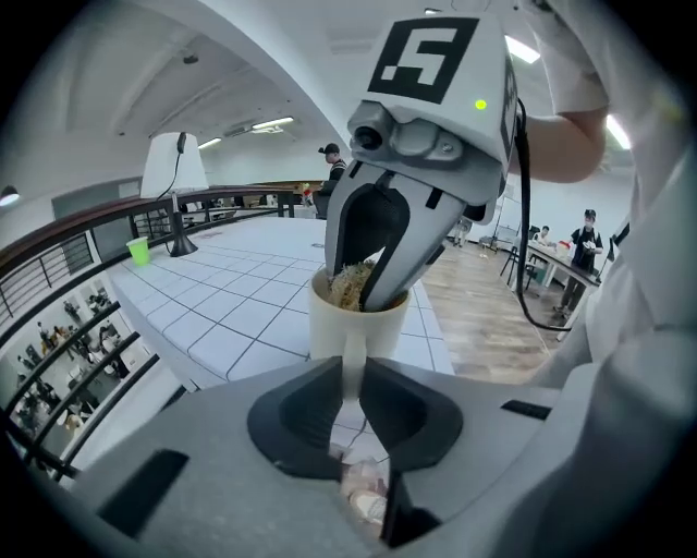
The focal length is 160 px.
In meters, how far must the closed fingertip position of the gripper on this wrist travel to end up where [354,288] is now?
0.048

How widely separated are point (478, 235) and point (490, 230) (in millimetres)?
478

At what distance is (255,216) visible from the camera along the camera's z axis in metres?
1.041

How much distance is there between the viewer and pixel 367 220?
0.135 metres

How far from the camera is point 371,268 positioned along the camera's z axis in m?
0.134

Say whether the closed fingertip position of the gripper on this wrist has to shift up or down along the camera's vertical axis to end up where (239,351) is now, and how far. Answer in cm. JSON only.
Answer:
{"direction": "down", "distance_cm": 2.7}

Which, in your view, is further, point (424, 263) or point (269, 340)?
point (269, 340)

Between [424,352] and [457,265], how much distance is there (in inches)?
128.67

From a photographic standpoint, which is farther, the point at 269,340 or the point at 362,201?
the point at 269,340

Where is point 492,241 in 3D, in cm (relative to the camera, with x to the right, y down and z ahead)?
(429.3, -109.2, 385.1)

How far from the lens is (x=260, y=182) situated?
345.0 cm

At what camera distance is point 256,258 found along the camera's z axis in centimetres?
38.2

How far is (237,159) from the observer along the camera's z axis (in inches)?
122.33

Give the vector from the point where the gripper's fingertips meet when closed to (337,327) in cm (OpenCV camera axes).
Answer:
(-1.6, -1.7, 0.6)

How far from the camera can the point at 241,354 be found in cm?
15.0

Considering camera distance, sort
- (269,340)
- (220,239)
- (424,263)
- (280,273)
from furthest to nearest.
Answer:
(220,239)
(280,273)
(269,340)
(424,263)

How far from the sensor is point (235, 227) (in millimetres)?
708

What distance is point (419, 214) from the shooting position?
8.6cm

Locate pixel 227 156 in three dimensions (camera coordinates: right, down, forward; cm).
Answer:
(-306.0, -310.6, 302.5)

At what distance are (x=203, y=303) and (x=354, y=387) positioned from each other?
0.260m

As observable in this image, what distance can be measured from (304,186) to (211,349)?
223.0cm

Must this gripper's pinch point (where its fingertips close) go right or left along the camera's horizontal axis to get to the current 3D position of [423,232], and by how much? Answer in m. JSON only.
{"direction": "right", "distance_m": 0.035}

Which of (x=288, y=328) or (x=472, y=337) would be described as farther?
(x=472, y=337)

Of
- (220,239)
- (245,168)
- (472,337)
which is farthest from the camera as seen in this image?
(245,168)

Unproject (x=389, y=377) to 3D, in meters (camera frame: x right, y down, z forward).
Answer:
(0.022, 0.051, 0.076)

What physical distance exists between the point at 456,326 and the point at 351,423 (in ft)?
5.385

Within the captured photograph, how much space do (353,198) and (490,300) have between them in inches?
100.56
